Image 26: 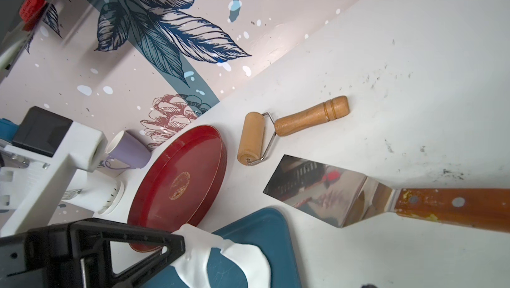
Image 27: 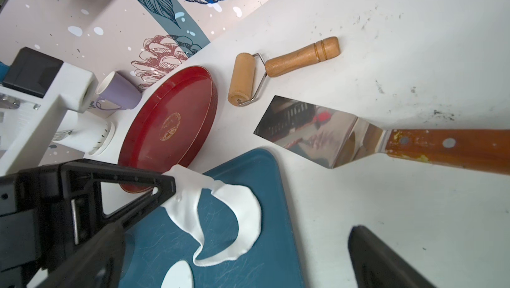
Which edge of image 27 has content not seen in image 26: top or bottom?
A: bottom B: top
A: bottom
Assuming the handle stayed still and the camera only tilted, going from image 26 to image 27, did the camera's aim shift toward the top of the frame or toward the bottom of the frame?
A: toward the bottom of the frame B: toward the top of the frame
A: toward the bottom of the frame
